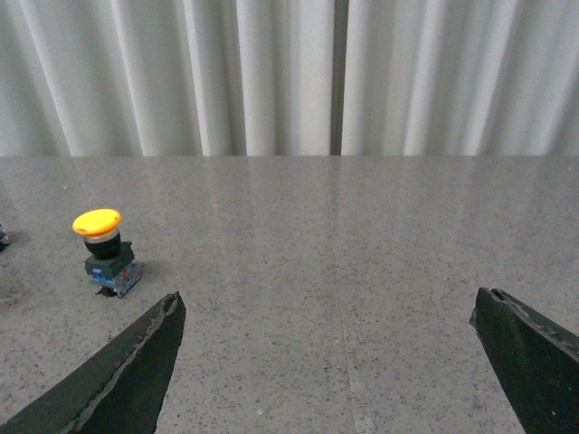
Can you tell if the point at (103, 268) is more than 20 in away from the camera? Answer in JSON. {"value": false}
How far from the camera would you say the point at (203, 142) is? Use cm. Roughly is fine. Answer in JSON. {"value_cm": 68}
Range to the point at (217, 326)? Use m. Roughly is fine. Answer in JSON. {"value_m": 0.31}
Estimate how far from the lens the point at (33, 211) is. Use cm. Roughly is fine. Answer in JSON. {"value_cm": 49}
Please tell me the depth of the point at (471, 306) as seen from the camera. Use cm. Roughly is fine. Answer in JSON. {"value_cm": 32}
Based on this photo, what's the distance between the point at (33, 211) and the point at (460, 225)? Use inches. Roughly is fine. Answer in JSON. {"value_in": 22}
